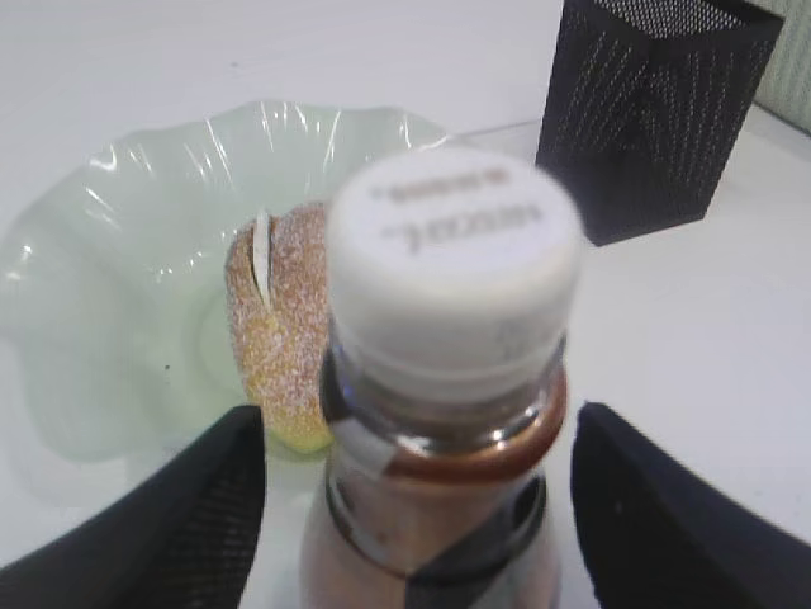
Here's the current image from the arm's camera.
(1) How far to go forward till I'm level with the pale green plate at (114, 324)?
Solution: Roughly 138 millimetres.
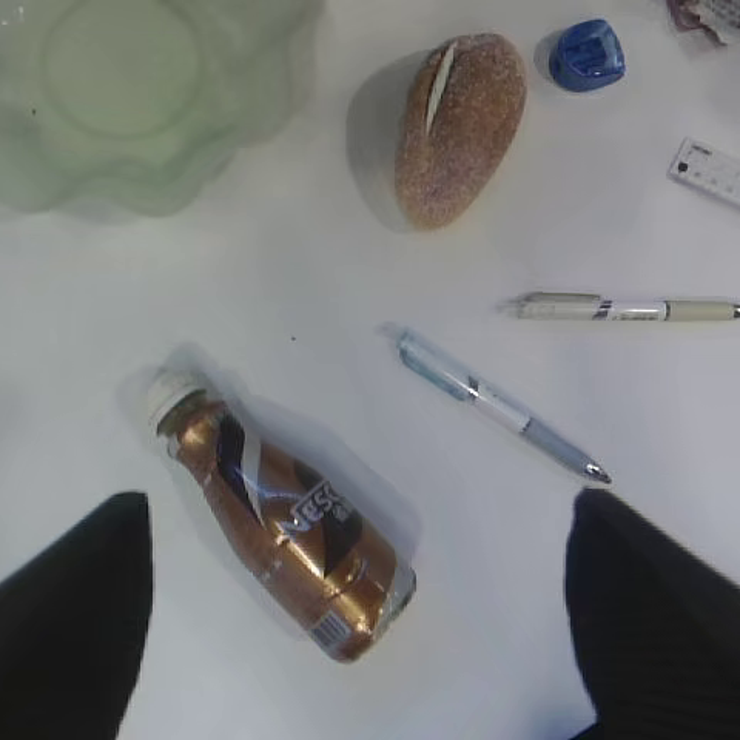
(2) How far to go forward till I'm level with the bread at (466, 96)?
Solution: Roughly 305 millimetres.
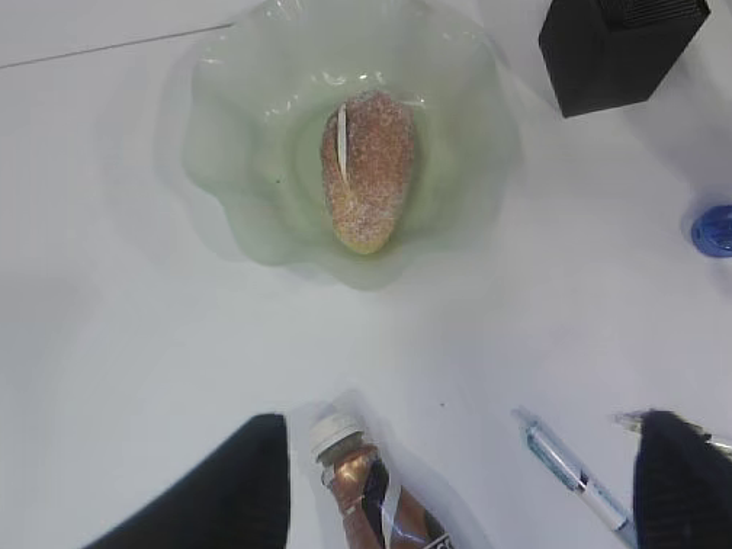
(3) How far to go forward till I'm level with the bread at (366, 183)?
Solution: Roughly 342 millimetres.
